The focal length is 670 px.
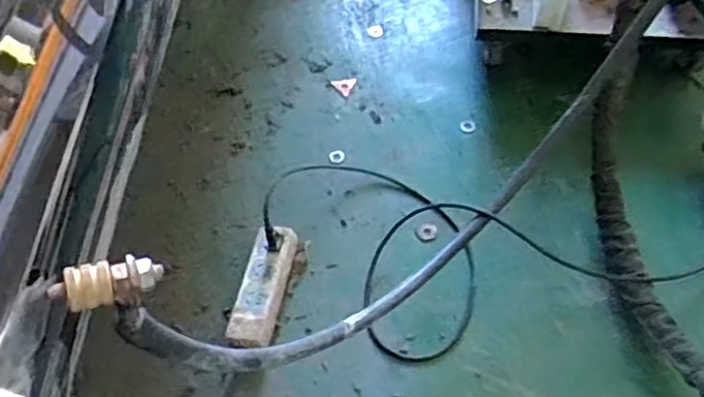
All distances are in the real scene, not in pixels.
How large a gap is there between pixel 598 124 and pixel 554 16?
199 millimetres

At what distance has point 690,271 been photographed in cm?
97.9

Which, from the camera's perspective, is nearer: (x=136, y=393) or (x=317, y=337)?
(x=317, y=337)

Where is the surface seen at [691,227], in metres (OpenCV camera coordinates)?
(0.509, 0.044, 1.012)

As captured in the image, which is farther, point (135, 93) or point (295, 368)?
point (295, 368)

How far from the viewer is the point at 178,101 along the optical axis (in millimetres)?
1111

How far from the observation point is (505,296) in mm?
930

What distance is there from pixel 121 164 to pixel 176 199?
60.2 cm

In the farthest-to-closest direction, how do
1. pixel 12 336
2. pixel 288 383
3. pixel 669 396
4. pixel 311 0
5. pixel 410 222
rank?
pixel 311 0, pixel 410 222, pixel 288 383, pixel 669 396, pixel 12 336

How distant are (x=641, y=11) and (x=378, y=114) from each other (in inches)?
17.12

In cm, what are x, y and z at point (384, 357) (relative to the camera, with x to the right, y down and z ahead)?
(4.3, 21.1, 89.6)

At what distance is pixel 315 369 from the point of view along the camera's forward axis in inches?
34.81

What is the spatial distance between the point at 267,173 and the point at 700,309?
26.50 inches

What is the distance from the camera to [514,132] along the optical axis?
1.186m

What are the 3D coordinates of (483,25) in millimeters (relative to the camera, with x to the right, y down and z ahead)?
(219, -287, 1121)

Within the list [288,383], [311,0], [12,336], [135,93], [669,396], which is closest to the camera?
[12,336]

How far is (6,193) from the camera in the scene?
329 mm

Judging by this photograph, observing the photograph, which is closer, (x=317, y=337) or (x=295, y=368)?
(x=317, y=337)

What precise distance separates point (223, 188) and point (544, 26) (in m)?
0.554

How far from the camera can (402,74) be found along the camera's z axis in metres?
1.170

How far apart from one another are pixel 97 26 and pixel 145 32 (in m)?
0.087

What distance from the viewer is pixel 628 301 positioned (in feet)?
2.953

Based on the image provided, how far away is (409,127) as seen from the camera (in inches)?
43.59
